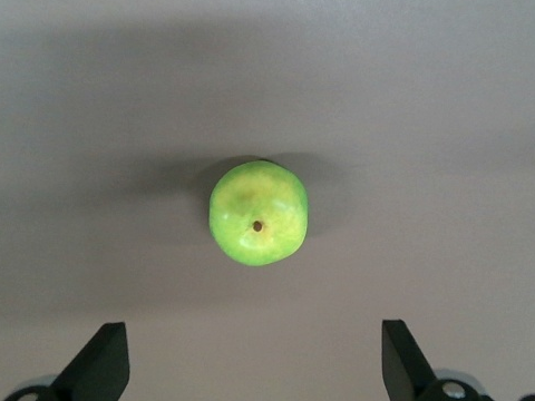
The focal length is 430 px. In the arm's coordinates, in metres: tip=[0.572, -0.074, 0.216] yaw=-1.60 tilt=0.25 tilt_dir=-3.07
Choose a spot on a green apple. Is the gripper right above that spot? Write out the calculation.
Green apple: pixel (260, 198)
Spot straight below the gripper: (260, 163)
Gap right in the picture: about -0.001 m
Gap up in the picture: about -0.018 m
Picture right, in the arm's axes = (cos(yaw), sin(yaw)) = (cos(-1.60), sin(-1.60)) = (-0.029, -1.000)
Picture up, in the arm's axes = (-sin(yaw), cos(yaw)) = (1.000, -0.029)
Move = gap right * picture right + gap up * picture up = -0.001 * (-0.029, -1.000) + (-0.018) * (1.000, -0.029) = (-0.018, 0.002) m
Target = tip + move = (0.572, -0.074) + (-0.018, 0.002) = (0.554, -0.072) m
Distance to move = sqrt((-0.018)^2 + 0.002^2) = 0.018 m
Lined up (within 0.02 m)? 0.018 < 0.02, so yes
